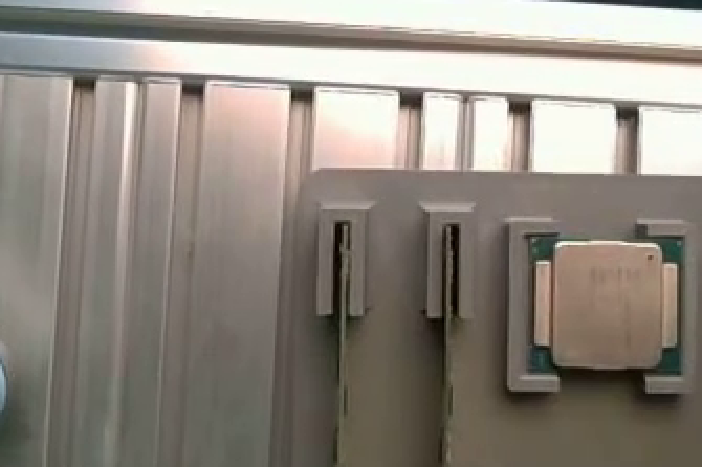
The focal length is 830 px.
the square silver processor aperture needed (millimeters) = 37
